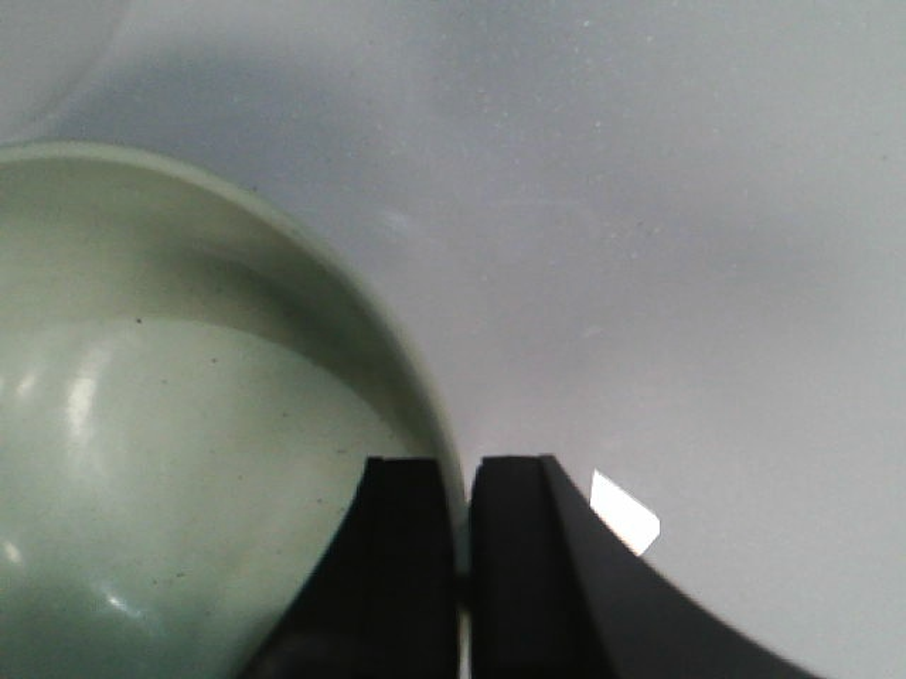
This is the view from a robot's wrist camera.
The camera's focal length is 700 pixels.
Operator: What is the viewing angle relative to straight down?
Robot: 10°
